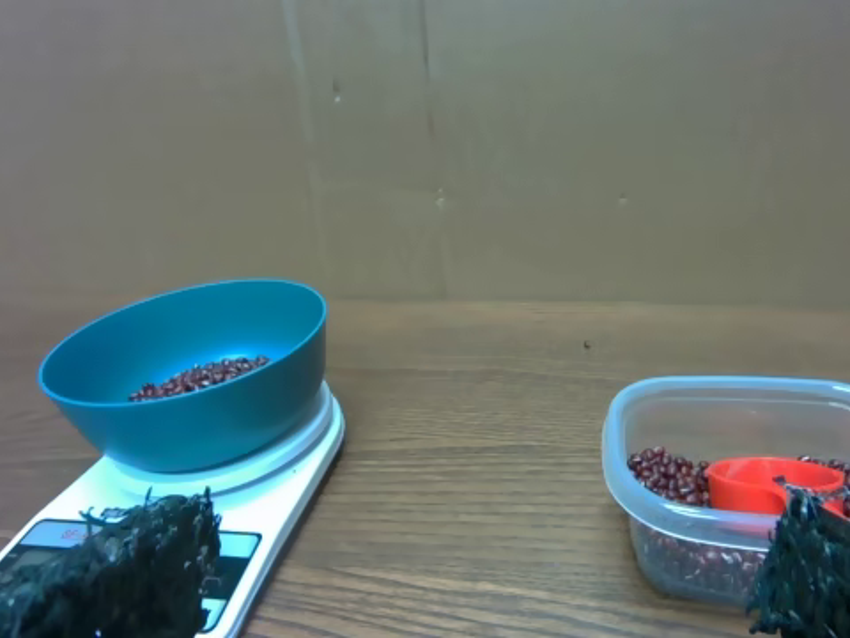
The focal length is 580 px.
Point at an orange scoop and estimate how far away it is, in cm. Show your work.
Pixel: (744, 490)
Opposite edges: (709, 486), (842, 486)
Size in the image = 842 − 709 = 133 px
True size ≈ 6.2 cm
Distance from the camera = focal length × true size / size in the image = 580 × 6.2 / 133 = 27.0 cm
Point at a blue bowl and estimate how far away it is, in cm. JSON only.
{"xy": [225, 319], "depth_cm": 43.7}
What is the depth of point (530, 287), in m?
0.63
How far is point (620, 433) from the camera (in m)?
0.30
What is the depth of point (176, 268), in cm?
69.4
